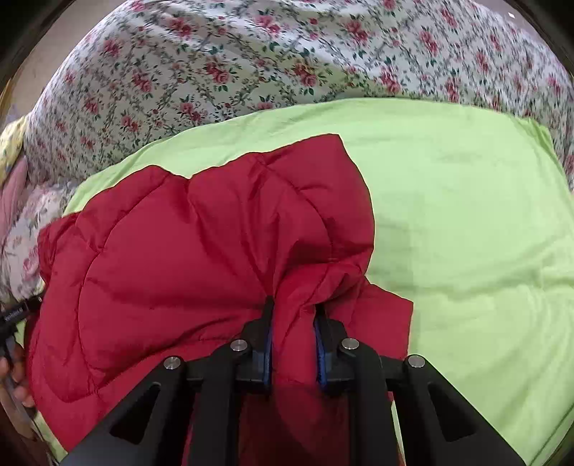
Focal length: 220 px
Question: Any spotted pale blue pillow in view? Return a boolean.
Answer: false

